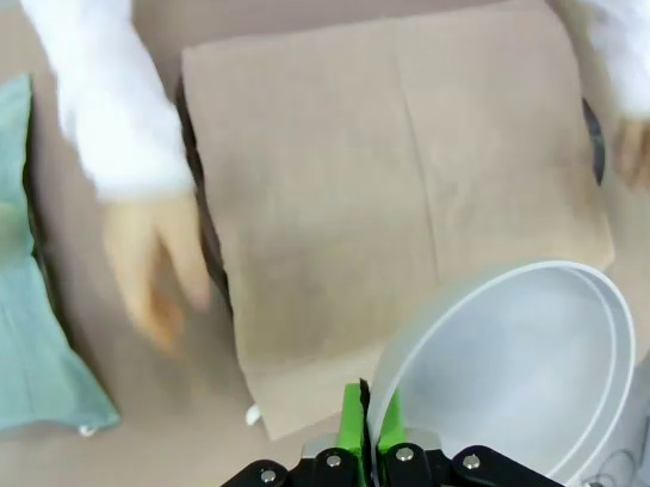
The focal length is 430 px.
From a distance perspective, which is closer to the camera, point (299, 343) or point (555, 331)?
point (555, 331)

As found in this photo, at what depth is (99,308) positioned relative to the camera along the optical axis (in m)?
0.359

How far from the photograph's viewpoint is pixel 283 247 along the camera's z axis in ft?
1.280

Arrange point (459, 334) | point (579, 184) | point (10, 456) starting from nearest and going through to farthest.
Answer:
1. point (459, 334)
2. point (10, 456)
3. point (579, 184)

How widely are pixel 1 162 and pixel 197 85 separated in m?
0.201

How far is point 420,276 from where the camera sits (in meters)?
0.432

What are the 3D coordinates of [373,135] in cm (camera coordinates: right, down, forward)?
(4.7, -10.4, 40.6)

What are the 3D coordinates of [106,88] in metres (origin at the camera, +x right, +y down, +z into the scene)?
(-0.155, -0.110, 0.268)

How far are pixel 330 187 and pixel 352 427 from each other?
300 millimetres

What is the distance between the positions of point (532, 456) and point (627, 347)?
0.063m

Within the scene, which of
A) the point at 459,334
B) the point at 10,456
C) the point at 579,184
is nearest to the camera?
the point at 459,334

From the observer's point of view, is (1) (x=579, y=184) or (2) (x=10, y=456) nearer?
(2) (x=10, y=456)

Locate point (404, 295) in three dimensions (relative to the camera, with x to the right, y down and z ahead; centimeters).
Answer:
(8.1, 5.2, 42.9)

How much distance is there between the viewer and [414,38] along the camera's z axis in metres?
0.401

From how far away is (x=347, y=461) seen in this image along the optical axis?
97 millimetres

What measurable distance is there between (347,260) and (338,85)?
16.7 centimetres

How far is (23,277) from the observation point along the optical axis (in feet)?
1.089

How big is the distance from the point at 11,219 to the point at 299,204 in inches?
10.80

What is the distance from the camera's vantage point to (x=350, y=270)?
412 millimetres

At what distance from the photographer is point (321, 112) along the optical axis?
38.8 centimetres

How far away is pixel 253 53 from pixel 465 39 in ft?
0.761

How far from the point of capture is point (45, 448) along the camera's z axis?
352 mm

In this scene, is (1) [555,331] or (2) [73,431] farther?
(2) [73,431]
